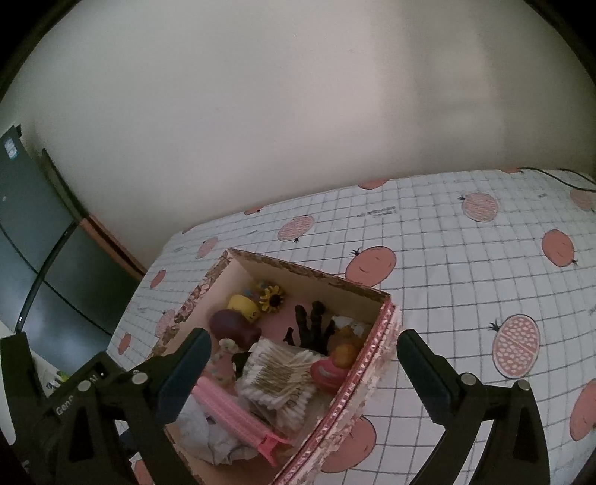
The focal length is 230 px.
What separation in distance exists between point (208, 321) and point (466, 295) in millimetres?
324

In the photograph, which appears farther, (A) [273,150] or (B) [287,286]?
(A) [273,150]

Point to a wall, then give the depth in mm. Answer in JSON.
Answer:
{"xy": [298, 112], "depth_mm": 381}

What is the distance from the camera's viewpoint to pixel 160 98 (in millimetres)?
384

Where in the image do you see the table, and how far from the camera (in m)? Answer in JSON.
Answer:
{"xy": [466, 284], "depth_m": 0.212}

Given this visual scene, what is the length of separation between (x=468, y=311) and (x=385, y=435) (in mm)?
150

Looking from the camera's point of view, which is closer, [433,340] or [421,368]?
[421,368]

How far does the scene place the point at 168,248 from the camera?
2.227 ft

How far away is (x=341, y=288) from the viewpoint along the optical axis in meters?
0.197

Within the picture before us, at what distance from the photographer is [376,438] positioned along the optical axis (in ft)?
0.515

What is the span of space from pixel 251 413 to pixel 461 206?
0.375 m

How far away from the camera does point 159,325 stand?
419mm

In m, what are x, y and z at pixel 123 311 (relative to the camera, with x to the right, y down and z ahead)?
(-1.110, 0.301, 1.093)

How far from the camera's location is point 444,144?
0.339 metres

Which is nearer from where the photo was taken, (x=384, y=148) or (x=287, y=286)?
(x=287, y=286)

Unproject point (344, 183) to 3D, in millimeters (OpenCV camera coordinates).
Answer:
(97, -177, 485)

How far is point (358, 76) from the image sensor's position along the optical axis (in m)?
0.294

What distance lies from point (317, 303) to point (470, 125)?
429 mm

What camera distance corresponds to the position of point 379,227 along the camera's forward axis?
32.7 cm
